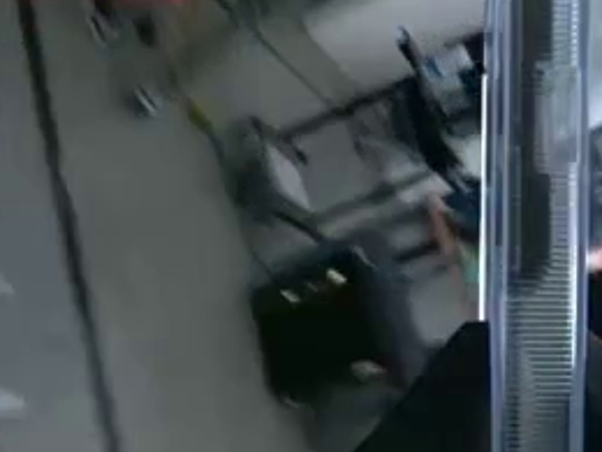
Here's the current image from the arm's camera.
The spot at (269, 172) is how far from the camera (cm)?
374.8 cm
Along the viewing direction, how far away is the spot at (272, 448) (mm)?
2983 mm
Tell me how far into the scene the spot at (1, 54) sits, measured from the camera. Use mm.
2546 mm
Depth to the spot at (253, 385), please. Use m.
3.063 m
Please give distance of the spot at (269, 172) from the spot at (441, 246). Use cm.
91.1 cm
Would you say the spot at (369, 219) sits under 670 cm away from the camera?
yes
